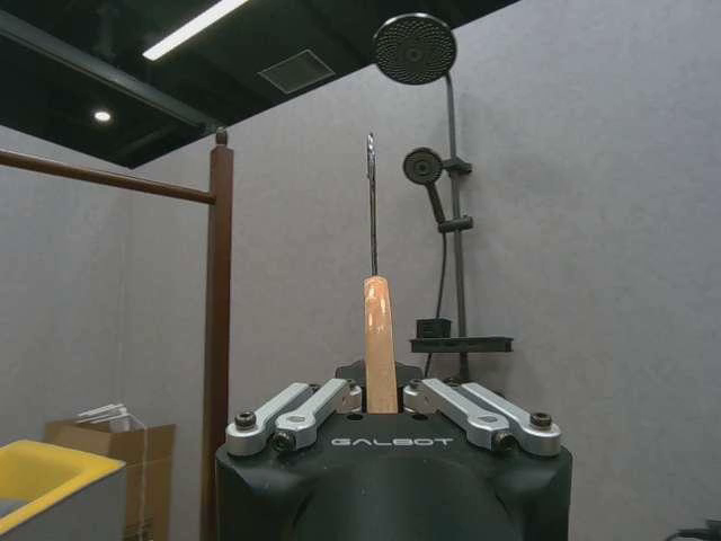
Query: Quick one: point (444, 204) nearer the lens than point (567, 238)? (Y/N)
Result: N
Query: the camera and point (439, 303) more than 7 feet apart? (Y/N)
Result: N
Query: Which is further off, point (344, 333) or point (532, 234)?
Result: point (344, 333)
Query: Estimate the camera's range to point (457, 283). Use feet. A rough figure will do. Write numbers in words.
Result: four feet
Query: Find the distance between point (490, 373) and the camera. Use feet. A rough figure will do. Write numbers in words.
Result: four feet
